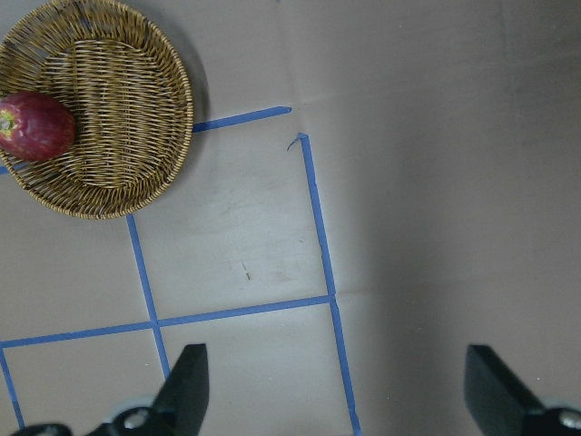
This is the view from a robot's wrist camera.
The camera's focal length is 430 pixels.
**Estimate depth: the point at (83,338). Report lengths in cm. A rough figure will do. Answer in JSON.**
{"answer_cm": 58}

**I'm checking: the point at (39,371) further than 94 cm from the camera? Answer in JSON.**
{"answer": false}

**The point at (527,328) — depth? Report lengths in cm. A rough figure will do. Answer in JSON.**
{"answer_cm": 52}

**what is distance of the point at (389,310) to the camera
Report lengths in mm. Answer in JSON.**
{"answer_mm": 529}

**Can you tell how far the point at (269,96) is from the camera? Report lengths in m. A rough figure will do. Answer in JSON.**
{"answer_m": 0.49}

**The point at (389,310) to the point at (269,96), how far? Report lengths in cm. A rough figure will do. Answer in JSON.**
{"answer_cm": 30}

